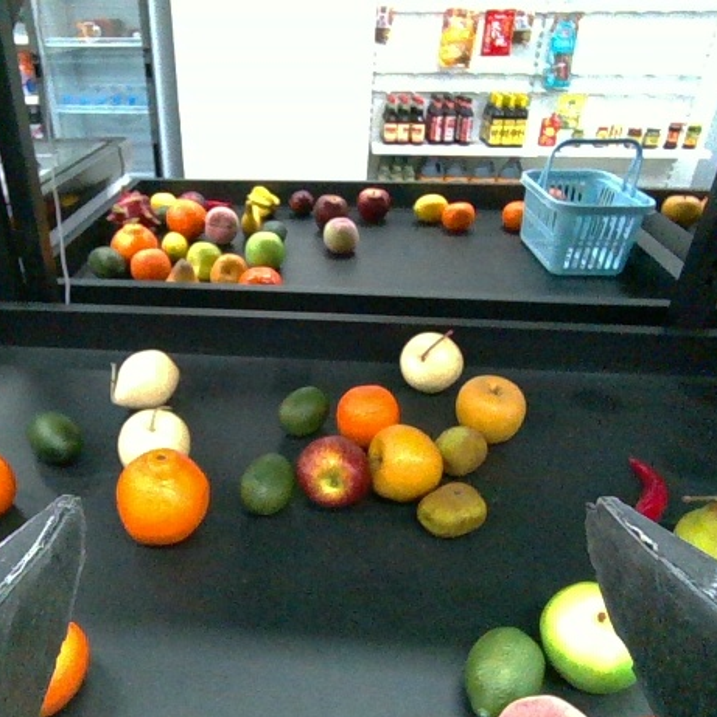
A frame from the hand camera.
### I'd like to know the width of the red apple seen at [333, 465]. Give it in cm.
7.9 cm

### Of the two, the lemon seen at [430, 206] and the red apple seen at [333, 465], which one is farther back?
the lemon

